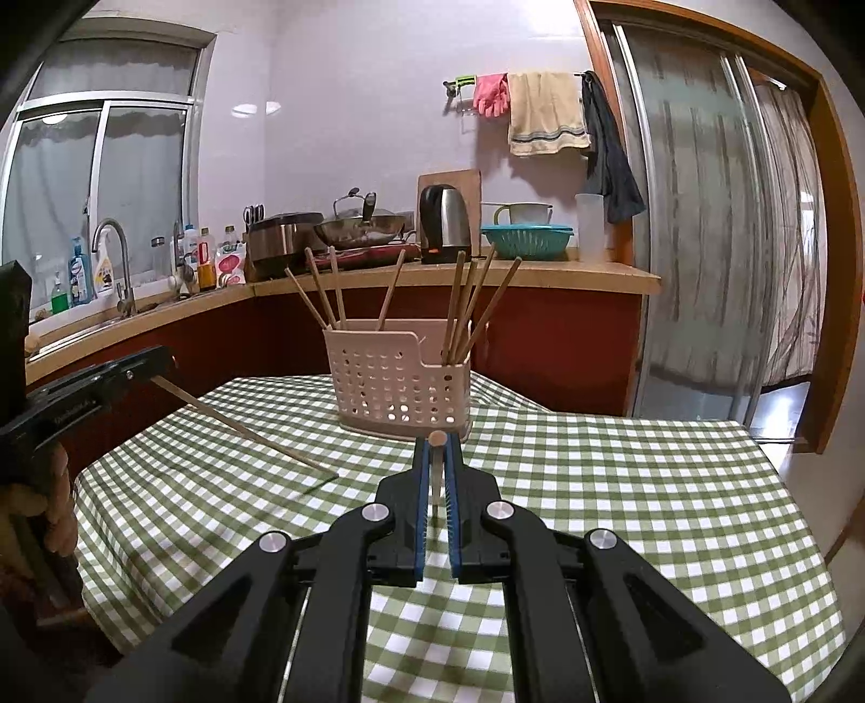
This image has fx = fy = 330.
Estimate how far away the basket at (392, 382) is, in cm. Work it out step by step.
True size ~ 15.3 cm
Edge pixels: (396, 319), (396, 436)
Size in the image = 436 - 319 = 117 px
Distance = focal length * true size / size in the image = 330 * 15.3 / 117 = 43.2 cm
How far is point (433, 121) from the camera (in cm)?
107.8
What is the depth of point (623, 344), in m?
0.625
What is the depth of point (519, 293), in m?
0.671
